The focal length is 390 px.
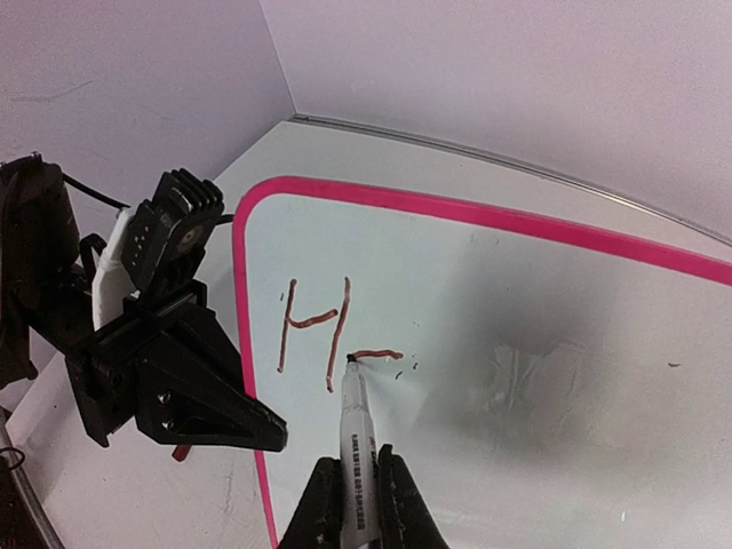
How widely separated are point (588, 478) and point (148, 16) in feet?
2.195

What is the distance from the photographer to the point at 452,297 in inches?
4.75

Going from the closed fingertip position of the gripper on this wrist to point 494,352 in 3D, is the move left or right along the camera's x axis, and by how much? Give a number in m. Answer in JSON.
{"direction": "right", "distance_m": 0.042}

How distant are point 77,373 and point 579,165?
57.7 cm

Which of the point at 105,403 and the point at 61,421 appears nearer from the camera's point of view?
the point at 105,403

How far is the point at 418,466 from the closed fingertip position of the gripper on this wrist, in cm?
6.9

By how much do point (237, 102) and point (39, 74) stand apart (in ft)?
1.154

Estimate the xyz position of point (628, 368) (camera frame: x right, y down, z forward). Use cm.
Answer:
(8.7, 3.0, 10.3)

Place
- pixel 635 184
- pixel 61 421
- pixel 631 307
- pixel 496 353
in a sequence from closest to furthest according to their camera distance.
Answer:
pixel 631 307 < pixel 496 353 < pixel 61 421 < pixel 635 184

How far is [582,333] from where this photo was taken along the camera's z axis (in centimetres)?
10.7

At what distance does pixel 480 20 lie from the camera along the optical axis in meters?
0.402

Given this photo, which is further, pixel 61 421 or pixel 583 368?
pixel 61 421

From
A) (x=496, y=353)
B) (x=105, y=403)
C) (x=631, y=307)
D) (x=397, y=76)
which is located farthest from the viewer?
(x=397, y=76)

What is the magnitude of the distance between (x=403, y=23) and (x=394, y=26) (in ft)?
0.054

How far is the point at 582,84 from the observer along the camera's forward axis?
0.384 metres

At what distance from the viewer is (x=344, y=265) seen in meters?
0.133

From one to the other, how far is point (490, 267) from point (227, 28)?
0.647 m

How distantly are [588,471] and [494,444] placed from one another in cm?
4.1

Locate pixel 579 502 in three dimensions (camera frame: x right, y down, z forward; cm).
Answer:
(9.2, 9.4, 12.7)

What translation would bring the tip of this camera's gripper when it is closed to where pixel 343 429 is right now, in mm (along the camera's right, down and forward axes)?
(-6, -9, 8)

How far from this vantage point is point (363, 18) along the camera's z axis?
0.499m

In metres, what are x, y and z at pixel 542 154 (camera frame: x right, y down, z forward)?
(0.262, -0.171, 0.499)

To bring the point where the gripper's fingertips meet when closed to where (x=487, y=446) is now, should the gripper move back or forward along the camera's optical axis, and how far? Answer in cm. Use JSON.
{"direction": "forward", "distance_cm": 4.1}

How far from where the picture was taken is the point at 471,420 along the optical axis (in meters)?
0.133

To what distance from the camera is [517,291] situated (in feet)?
0.365

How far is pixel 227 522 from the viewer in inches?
11.54

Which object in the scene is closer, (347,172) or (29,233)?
(29,233)
